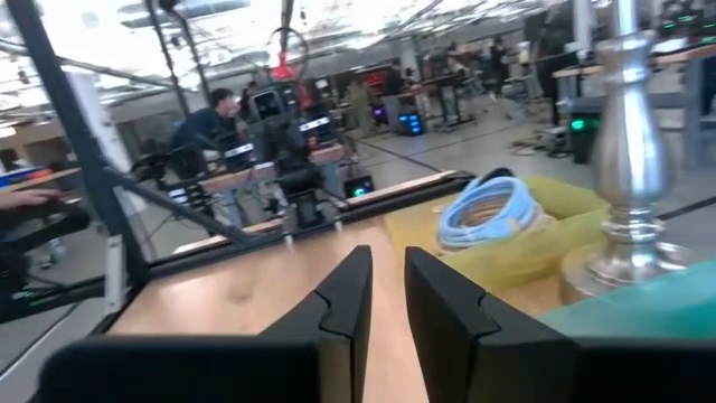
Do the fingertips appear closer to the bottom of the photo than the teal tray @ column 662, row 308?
no
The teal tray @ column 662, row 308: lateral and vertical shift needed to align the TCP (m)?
0.228 m right, then 0.122 m down
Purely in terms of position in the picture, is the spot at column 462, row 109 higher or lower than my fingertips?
higher
